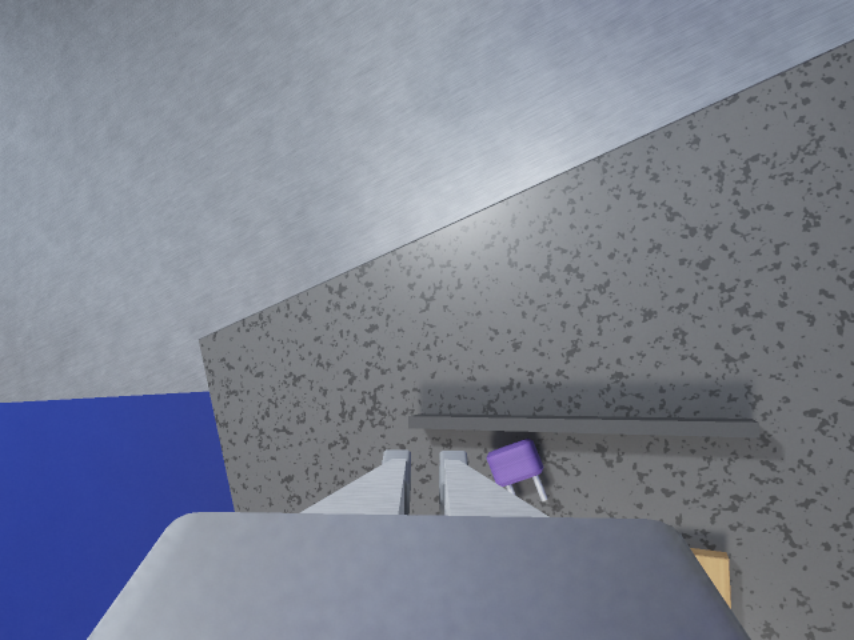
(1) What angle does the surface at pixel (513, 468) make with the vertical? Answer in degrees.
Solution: ~90 deg
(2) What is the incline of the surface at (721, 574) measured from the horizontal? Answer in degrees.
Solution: ~1 deg
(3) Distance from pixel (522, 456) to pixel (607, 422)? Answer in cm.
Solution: ~6 cm
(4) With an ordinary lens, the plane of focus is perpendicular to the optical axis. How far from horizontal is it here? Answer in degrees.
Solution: ~24 deg
